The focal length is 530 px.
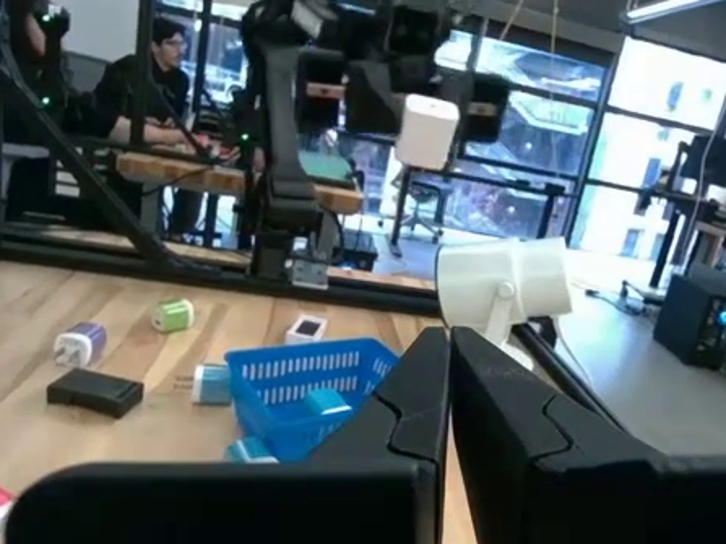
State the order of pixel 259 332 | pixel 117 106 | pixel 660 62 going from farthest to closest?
pixel 660 62
pixel 117 106
pixel 259 332

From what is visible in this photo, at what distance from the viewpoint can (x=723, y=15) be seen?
12.421 feet

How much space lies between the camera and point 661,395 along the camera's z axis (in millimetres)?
2527

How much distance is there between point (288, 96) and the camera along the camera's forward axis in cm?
72.9

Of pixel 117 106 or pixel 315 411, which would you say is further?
pixel 117 106

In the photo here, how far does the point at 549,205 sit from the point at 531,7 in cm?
153.2

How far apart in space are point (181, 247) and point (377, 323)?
0.35 meters

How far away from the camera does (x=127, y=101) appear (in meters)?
1.92

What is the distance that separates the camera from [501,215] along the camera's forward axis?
13.984 feet

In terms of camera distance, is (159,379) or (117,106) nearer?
(159,379)

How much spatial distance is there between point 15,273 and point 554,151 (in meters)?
4.13

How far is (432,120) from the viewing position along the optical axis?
37.6 cm

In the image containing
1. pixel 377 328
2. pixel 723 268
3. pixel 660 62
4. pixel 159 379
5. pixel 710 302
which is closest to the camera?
pixel 159 379

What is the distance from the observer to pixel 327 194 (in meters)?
1.65

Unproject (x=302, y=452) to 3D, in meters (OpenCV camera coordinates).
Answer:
(-0.043, 0.132, 0.392)

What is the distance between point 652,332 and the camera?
3470mm

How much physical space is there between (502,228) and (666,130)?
1.53 meters

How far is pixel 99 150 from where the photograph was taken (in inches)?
68.90

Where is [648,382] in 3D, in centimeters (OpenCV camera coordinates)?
(150.2, 58.1, 264.9)

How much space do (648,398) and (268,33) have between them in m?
2.50

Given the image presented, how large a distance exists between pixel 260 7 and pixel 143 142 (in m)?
1.30

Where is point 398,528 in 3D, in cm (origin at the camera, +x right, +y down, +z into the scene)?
(0.3, 1.8, 3.6)

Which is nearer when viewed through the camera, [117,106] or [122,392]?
[122,392]
